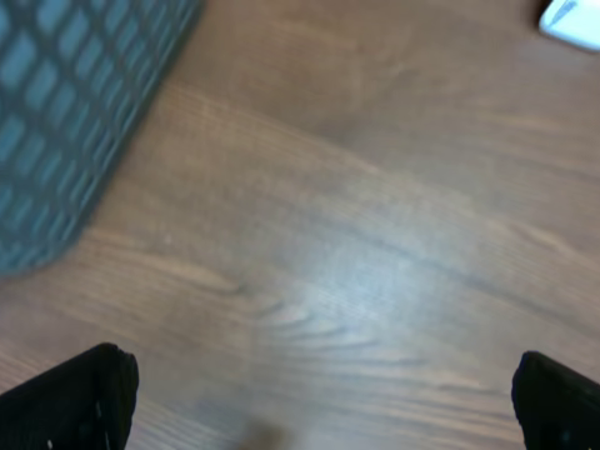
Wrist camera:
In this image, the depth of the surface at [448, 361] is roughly 37 centimeters.
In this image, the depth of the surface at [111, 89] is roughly 31 centimeters.
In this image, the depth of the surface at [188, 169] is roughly 40 centimeters.
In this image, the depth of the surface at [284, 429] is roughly 35 centimeters.
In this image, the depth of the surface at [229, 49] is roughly 43 centimeters.
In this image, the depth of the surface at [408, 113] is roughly 42 centimeters.
